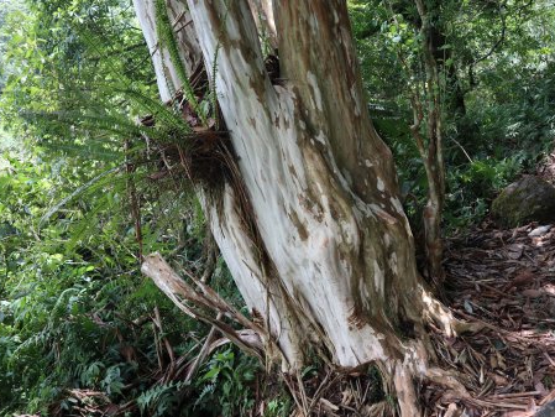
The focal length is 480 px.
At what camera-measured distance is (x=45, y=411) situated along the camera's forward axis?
2.93 m

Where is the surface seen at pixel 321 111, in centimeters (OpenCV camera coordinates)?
(21, -45, 224)

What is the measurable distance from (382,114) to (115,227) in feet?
5.37

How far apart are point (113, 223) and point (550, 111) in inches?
192

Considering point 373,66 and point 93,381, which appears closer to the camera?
point 93,381

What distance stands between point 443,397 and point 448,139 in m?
3.13

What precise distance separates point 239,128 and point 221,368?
57.1 inches

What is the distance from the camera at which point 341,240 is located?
7.06ft

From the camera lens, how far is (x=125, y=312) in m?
3.43

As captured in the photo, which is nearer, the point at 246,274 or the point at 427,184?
the point at 246,274

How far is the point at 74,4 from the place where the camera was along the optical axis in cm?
436

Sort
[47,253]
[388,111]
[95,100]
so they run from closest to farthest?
[95,100] → [388,111] → [47,253]

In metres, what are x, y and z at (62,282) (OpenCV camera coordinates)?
(-1.52, 0.53, 3.54)

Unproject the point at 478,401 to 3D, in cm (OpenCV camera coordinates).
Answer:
(89, 85, 206)

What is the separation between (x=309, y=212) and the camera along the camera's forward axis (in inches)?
84.7

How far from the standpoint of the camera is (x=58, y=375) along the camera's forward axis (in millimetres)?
3159

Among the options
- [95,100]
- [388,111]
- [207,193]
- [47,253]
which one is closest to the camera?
[95,100]

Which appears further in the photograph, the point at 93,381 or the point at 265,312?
the point at 93,381

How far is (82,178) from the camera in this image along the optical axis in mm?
2432

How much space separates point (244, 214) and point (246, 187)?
0.46 feet

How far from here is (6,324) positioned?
11.9ft

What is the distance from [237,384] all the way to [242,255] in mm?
824

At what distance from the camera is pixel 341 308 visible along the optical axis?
2224mm
